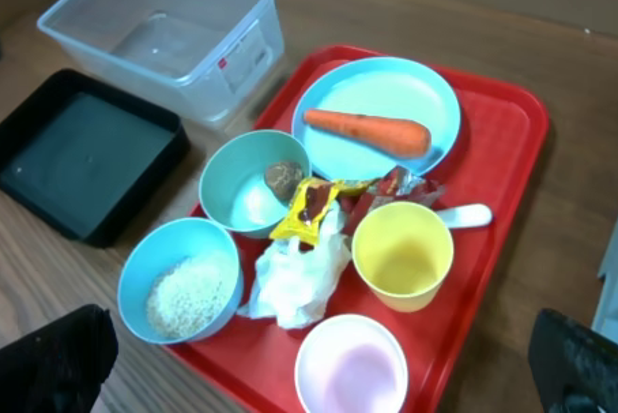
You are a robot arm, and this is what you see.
> Which vertical rule-of-thirds line is the yellow cup farther from: right or left?
left
> Does the left side of the frame lie nearer to the yellow cup than the right side does?
no
